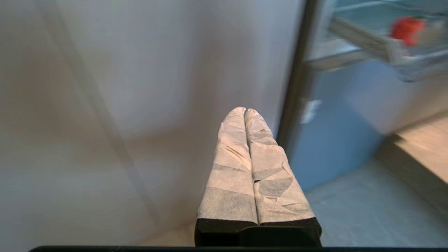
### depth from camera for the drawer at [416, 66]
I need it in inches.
Roughly 18.7 in from the viewpoint.

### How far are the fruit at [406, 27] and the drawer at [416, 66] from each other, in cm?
About 17.9 cm apart.

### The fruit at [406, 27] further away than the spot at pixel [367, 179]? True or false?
false

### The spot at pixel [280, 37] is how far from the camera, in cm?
Maybe 60.4 cm.

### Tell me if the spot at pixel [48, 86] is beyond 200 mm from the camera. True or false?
true

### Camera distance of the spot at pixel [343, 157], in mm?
It's roughly 1177 mm from the lens.

